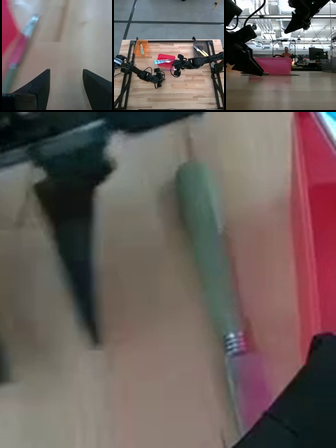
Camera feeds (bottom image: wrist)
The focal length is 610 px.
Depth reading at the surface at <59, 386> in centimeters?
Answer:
about 27.4 centimetres
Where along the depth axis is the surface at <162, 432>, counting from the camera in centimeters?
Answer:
about 26.2 centimetres
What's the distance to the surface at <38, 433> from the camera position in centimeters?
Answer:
about 26.6 centimetres
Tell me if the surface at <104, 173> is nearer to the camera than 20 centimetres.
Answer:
no
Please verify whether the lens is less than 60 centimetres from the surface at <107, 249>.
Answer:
yes
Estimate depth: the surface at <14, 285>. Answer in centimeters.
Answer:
about 29.7 centimetres
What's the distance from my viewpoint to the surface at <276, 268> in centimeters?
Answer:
about 29.3 centimetres
